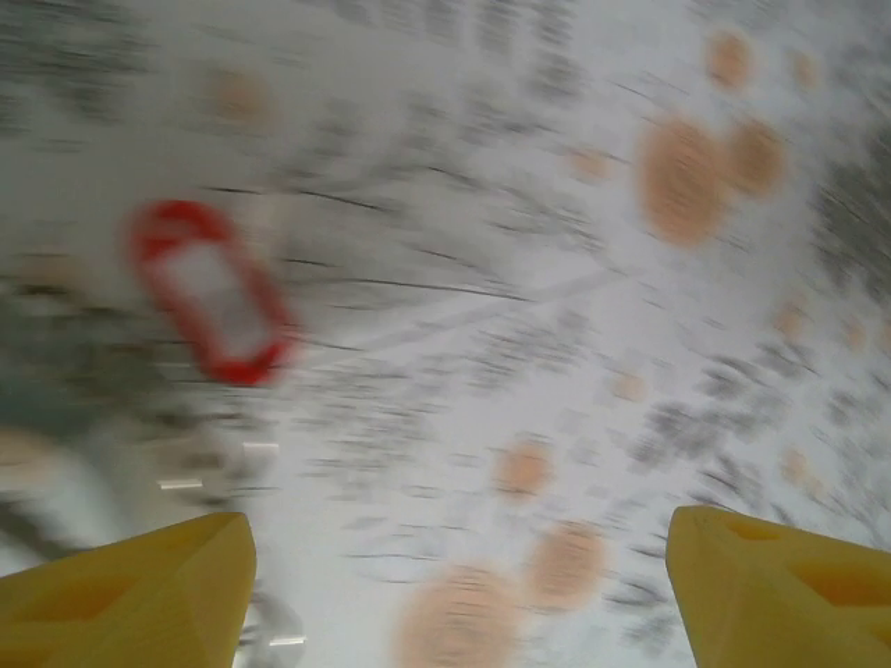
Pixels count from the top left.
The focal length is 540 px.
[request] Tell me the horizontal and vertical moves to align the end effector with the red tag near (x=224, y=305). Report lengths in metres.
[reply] Left by 0.058 meters / up by 0.019 meters.
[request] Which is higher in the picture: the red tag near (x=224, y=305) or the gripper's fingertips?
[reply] The red tag near (x=224, y=305).
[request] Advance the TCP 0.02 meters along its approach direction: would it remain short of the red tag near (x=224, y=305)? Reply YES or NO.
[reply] YES.
